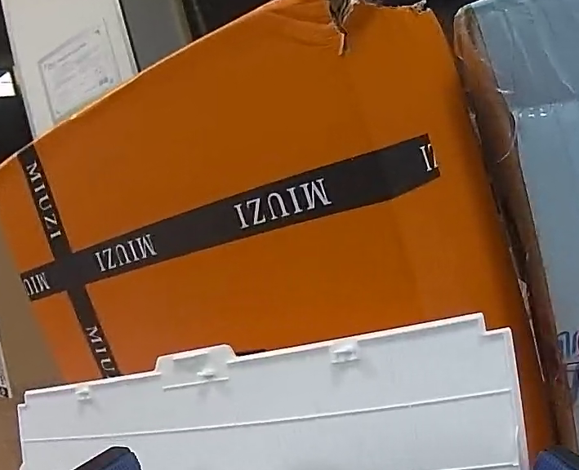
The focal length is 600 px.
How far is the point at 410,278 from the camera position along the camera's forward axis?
18.1cm

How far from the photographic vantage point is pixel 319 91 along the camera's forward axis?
178 mm

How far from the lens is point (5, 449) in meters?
0.438

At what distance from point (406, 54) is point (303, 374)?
0.371 feet

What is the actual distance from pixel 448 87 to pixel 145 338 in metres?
0.158

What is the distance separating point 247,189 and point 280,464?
8.9 centimetres

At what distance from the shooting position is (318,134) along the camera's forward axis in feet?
0.599

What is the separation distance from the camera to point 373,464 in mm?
161

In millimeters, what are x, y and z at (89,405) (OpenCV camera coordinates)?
(-79, 64, 223)

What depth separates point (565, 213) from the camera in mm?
205

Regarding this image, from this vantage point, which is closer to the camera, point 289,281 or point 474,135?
point 289,281

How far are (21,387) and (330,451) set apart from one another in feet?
1.054

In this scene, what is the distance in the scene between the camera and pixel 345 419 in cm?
16.8

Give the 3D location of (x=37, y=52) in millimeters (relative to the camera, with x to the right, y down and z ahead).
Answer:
(-866, -642, 1912)

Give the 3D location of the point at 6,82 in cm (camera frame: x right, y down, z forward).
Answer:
(-139.0, -77.9, 271.4)

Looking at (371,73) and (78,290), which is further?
(78,290)

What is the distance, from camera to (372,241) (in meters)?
0.184

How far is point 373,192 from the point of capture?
179 millimetres

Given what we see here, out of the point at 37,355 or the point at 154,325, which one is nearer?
the point at 154,325

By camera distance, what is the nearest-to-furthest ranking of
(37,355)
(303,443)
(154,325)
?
(303,443) → (154,325) → (37,355)

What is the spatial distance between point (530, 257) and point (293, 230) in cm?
9.3

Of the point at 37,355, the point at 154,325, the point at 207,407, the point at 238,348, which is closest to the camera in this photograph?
the point at 207,407

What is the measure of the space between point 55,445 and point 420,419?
0.156 metres
